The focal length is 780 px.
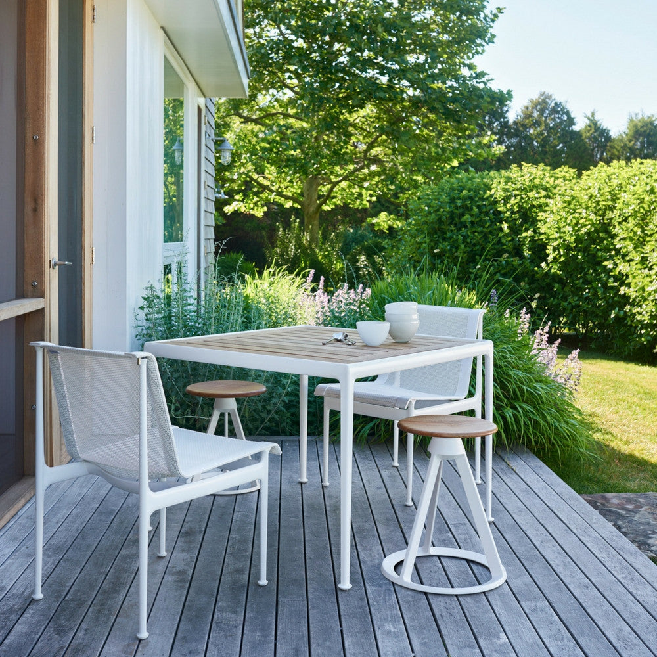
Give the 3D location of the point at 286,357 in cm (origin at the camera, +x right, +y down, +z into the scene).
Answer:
(-15, 10, 269)

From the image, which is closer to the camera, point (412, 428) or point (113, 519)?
point (412, 428)

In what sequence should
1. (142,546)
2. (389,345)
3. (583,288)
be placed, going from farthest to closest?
(583,288), (389,345), (142,546)

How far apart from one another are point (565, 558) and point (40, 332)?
2326mm

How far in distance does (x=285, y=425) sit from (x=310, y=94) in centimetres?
971

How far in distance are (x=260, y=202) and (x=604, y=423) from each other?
12.5 meters

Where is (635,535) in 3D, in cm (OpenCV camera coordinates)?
(143, 97, 365)

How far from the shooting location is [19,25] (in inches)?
124

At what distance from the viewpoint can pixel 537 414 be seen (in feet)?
15.5

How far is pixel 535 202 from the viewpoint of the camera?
9820mm

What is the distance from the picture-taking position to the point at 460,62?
47.3ft

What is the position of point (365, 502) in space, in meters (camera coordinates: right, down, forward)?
(0.17, 0.79, 3.56)

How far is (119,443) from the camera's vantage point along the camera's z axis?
2.36 meters

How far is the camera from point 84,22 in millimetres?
3930

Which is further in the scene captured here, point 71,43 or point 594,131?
point 594,131

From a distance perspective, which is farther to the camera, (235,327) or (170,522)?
(235,327)

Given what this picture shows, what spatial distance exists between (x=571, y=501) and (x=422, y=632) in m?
1.58

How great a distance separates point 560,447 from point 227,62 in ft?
12.8

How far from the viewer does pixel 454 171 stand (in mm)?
14484

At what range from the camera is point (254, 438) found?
15.7 feet

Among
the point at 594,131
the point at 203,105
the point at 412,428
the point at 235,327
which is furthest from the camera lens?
the point at 594,131

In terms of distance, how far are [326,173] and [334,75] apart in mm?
3215

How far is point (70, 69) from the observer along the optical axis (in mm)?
3766
